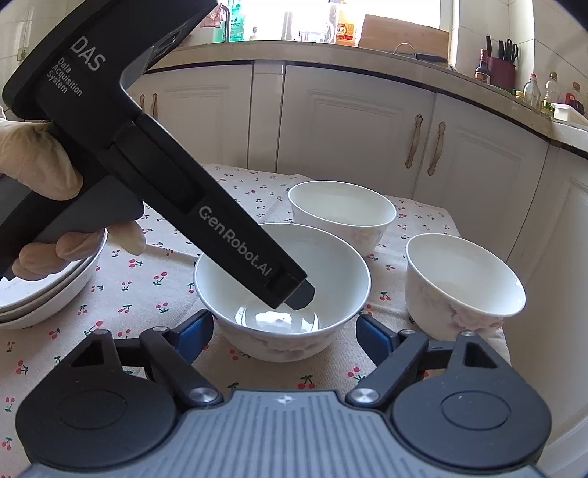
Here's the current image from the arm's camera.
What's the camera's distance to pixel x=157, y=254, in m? About 0.256 m.
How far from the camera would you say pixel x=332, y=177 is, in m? About 0.700 m.
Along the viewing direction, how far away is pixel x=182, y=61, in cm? About 58.5 cm.
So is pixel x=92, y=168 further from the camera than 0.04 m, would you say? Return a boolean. True
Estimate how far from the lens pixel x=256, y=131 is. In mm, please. About 690 mm.
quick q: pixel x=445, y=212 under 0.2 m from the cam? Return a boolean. False
